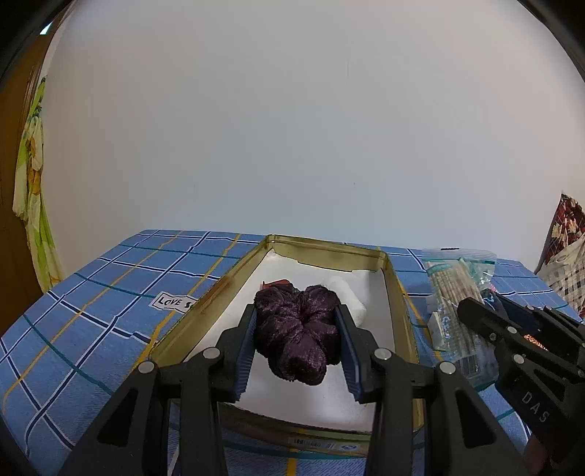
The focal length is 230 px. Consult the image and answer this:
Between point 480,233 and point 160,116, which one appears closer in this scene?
point 160,116

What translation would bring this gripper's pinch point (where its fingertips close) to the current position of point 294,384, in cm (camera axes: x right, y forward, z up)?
(0.0, 1.1, -6.0)

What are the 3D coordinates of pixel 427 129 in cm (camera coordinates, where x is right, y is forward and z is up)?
(25.7, 33.5, 23.6)

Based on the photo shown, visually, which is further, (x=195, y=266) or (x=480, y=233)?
(x=480, y=233)

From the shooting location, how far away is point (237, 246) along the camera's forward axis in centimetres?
37.0

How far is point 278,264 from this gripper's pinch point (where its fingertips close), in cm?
18.0

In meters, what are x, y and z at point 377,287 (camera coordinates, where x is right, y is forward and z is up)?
(0.107, 0.277, -0.048)

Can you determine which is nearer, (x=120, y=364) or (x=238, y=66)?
(x=120, y=364)

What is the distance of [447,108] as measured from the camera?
309 mm

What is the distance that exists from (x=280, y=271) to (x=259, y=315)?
0.20m

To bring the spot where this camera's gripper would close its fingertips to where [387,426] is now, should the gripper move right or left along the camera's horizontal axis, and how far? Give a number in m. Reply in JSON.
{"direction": "right", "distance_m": 0.025}

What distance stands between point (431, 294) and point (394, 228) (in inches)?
7.56

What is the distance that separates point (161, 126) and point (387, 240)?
1.722ft

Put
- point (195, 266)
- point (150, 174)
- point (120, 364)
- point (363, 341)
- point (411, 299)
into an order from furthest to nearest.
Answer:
point (150, 174)
point (195, 266)
point (411, 299)
point (120, 364)
point (363, 341)

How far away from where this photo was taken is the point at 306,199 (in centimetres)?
40.9

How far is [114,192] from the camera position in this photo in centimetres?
41.2

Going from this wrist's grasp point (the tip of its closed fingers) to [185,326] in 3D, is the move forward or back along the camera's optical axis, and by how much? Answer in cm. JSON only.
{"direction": "forward", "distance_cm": 2.5}

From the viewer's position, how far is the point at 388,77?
0.989 feet

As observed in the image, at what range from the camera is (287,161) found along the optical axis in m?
0.38

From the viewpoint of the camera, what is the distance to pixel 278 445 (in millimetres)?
99

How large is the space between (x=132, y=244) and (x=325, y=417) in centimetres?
41.8

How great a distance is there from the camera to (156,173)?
39.6 centimetres

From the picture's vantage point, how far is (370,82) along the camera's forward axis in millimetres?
310

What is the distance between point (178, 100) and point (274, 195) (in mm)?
288

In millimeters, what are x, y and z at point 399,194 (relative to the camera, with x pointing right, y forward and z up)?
(201, 394, 109)

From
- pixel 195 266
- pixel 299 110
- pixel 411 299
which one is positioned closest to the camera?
pixel 411 299

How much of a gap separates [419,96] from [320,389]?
48.6cm
